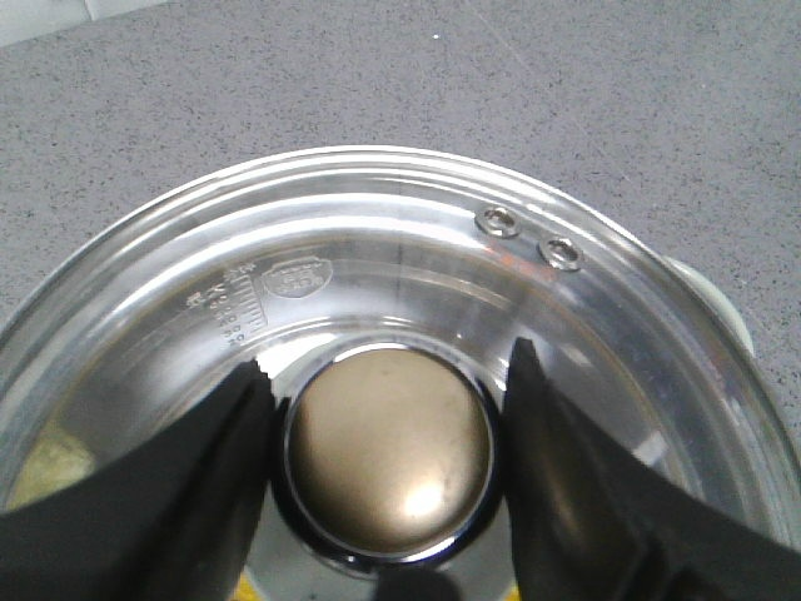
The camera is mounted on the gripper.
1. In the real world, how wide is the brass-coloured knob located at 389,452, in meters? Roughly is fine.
0.04 m.
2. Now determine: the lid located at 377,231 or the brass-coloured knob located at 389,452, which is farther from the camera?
The lid.
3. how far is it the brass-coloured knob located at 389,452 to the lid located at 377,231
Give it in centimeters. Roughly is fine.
7 cm.
